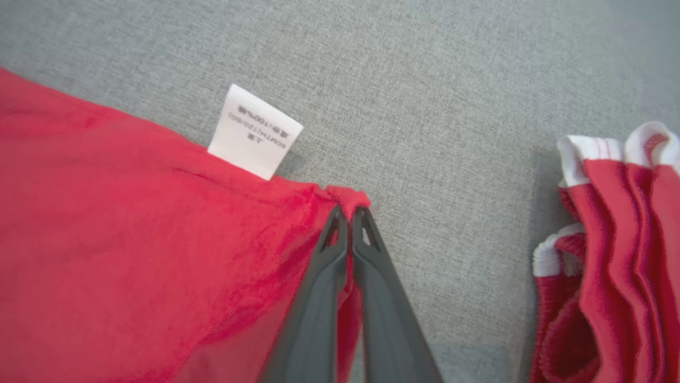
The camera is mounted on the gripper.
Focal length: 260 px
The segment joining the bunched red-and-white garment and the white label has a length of 14 centimetres.
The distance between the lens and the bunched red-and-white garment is 10 centimetres.
